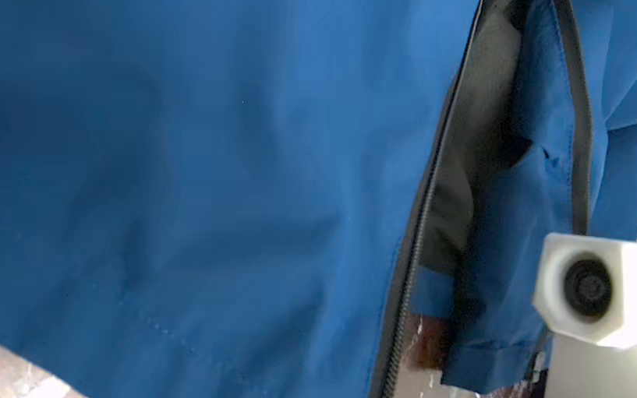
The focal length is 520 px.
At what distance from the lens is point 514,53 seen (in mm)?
303

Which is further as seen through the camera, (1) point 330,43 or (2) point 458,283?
(2) point 458,283

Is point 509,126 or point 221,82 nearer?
point 221,82

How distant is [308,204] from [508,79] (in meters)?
0.191

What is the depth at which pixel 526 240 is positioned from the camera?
0.295 metres

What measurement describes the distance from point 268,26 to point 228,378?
9.4 centimetres

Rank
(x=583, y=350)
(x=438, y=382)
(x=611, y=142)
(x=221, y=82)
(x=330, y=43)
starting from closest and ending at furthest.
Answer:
(x=221, y=82) < (x=330, y=43) < (x=583, y=350) < (x=438, y=382) < (x=611, y=142)

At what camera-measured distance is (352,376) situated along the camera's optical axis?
161 millimetres

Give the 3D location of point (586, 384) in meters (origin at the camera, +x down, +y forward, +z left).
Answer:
(0.058, 0.187, -0.088)

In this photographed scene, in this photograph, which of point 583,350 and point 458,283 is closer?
point 583,350

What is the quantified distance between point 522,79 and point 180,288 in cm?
23.7

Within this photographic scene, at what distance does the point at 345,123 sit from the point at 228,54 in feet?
0.153

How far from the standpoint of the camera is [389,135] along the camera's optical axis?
18.7 centimetres

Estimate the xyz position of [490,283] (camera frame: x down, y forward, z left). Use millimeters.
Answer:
(43, 299, -91)

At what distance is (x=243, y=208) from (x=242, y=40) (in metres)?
0.044

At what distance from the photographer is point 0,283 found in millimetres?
113

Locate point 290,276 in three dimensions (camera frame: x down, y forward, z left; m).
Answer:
(0.022, 0.157, 0.009)

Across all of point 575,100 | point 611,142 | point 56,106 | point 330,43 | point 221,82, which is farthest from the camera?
point 611,142

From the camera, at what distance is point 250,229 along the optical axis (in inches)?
5.96

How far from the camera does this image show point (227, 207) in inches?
5.78

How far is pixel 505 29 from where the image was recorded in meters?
0.293

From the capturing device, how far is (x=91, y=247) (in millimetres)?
126

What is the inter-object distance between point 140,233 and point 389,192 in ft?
0.290
